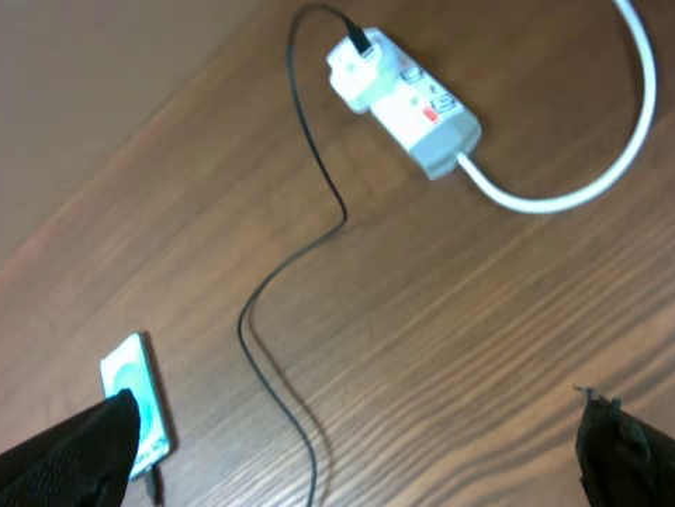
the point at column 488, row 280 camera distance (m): 0.37
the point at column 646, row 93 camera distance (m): 0.35
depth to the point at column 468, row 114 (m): 0.41
